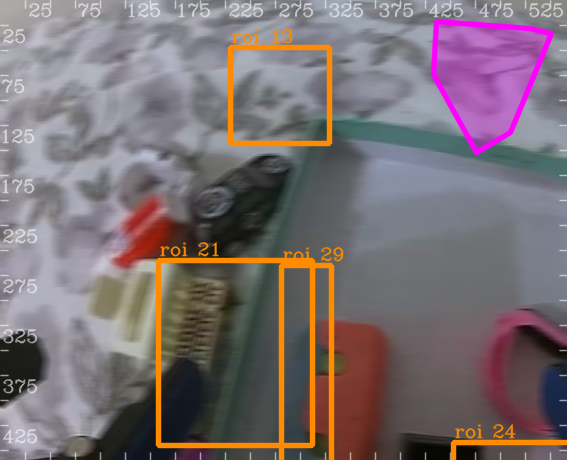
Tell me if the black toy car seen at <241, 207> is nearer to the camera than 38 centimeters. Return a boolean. True
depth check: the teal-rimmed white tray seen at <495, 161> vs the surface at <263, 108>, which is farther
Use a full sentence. Between the teal-rimmed white tray seen at <495, 161> and the surface at <263, 108>, the greater distance from the camera belongs to the surface at <263, 108>.
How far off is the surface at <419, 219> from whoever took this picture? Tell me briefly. The depth at the surface at <419, 219> is 21.5 centimeters.
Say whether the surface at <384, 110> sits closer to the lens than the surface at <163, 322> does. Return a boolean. False
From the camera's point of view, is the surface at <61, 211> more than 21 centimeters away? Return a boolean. True
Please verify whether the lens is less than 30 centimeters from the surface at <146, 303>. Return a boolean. True
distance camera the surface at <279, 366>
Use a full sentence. The estimated depth of the surface at <279, 366> from the camera is 19.4 centimeters.
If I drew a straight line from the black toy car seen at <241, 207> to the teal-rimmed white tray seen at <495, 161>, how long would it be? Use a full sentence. From the black toy car seen at <241, 207> to the teal-rimmed white tray seen at <495, 161> it is 14.5 centimeters.
